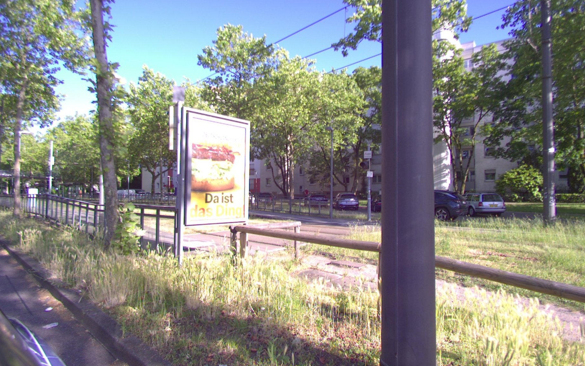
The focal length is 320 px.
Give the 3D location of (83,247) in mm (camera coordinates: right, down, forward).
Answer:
(-4935, 1486, 7524)

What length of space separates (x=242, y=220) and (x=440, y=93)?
15.4ft

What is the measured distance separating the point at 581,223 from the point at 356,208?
644 inches

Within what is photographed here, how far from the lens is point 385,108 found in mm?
2102

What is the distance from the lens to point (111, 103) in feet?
18.0

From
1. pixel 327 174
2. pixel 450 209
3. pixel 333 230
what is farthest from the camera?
pixel 327 174

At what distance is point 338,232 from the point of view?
11.2 meters

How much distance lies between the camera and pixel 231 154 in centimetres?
598

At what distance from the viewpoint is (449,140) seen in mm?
37976

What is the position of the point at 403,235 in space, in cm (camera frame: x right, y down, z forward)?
(357, 163, 1030)

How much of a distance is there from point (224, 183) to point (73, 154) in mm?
52139

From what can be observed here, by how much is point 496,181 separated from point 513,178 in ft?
5.29

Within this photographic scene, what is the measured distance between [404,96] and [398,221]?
1319 cm

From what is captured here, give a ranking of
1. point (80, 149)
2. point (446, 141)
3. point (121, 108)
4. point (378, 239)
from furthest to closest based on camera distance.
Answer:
point (80, 149)
point (446, 141)
point (378, 239)
point (121, 108)

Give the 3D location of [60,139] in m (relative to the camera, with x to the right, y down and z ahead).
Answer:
(-40.89, -7.35, 56.18)

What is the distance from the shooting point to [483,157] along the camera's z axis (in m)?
38.4

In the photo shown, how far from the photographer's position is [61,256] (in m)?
6.43

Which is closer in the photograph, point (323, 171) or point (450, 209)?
point (450, 209)

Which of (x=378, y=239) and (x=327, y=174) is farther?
(x=327, y=174)

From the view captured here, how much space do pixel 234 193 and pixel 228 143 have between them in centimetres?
92

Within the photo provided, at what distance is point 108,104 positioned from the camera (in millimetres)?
5437

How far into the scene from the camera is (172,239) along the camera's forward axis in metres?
8.96

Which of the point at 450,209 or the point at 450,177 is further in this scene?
the point at 450,177
